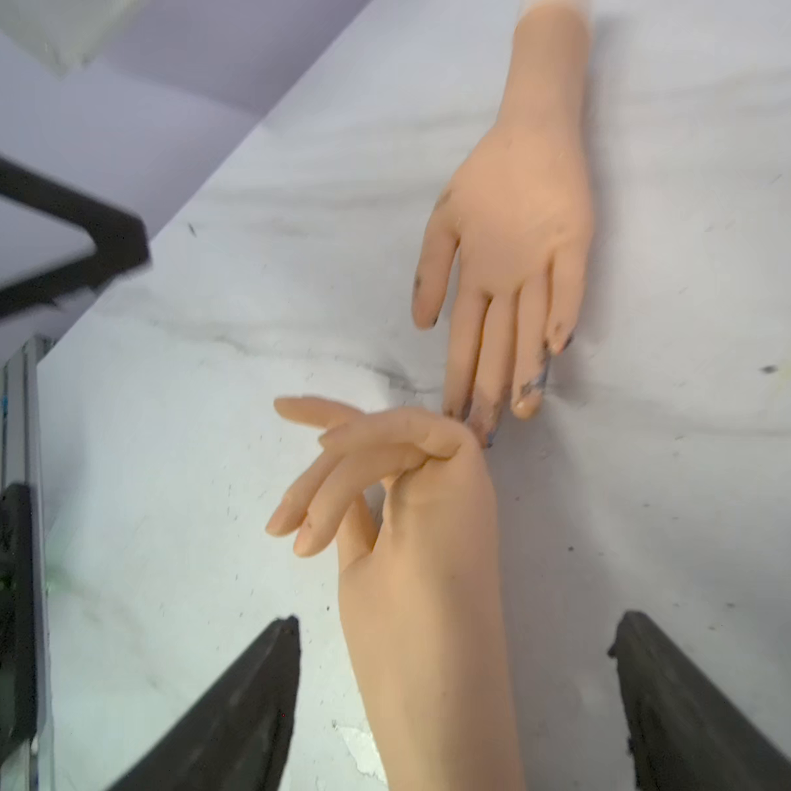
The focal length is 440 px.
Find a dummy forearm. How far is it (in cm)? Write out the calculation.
Position in the image: (551, 34)
Edge pixels: (512, 56), (586, 65)
Apparent size = √((586 − 512)² + (65 − 56)²) = 75 px
Actual size ≈ 4.3 cm
Distance = focal length × actual size ÷ apparent size = 440 × 4.3 ÷ 75 = 25.2 cm
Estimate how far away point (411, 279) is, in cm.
27.7
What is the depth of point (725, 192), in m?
0.208
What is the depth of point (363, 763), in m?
0.176
